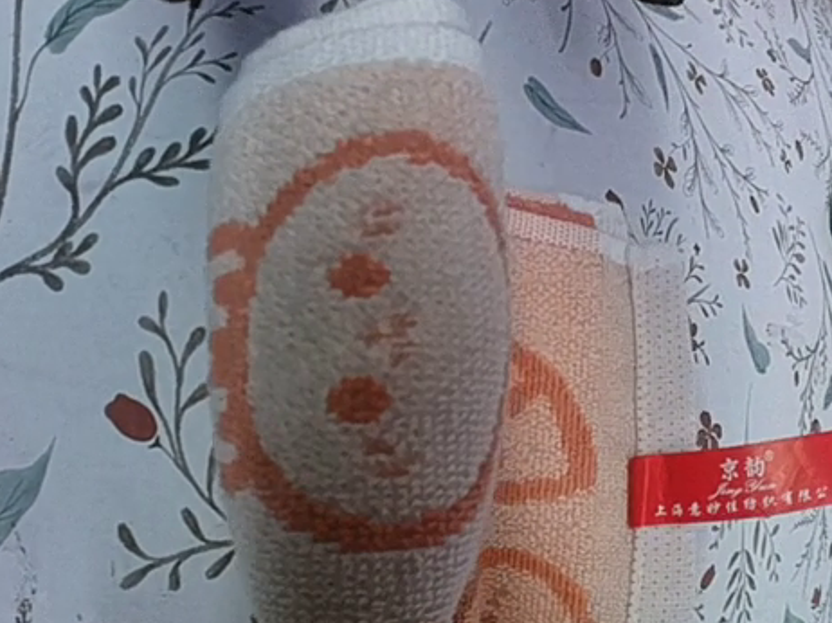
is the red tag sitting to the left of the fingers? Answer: no
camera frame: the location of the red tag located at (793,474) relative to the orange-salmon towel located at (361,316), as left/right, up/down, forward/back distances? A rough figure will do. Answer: 88 millimeters right, 32 millimeters down and 27 millimeters forward
